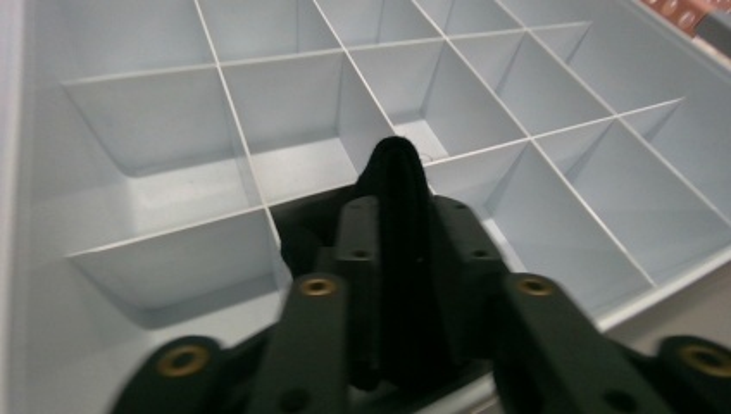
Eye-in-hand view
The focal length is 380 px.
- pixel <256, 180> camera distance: 14 cm
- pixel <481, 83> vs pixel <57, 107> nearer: Pixel <57, 107>
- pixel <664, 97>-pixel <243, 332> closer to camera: Pixel <243, 332>
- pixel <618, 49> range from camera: 24 cm
